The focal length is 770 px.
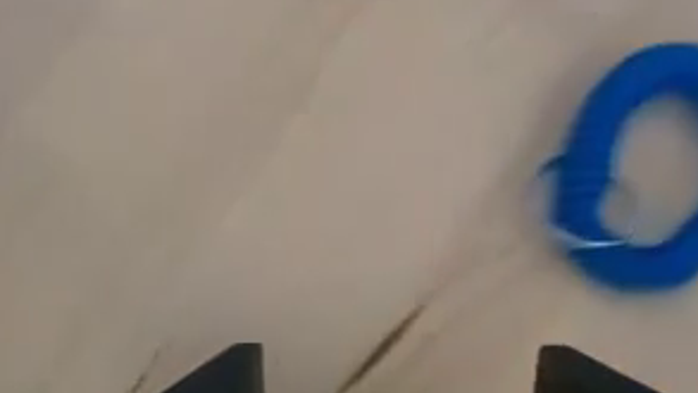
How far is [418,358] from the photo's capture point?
0.539ft

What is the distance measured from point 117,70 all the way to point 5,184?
3.5cm

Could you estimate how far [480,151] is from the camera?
174 millimetres

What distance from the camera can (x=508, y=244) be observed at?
0.559ft

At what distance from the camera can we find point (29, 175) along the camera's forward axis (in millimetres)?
167

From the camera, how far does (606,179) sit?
0.560 feet

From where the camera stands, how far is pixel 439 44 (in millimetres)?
178

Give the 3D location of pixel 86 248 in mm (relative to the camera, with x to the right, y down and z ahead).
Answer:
(-57, 11, 164)

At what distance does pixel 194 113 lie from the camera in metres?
0.172

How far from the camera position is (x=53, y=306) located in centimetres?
16.2

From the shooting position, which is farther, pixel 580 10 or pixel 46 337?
pixel 580 10

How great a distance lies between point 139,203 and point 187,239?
13 millimetres

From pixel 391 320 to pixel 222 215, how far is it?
0.043 metres

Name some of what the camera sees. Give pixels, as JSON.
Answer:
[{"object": "blue coil band", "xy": [658, 167]}]

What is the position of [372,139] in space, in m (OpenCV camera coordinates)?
(0.005, -0.012, 0.173)
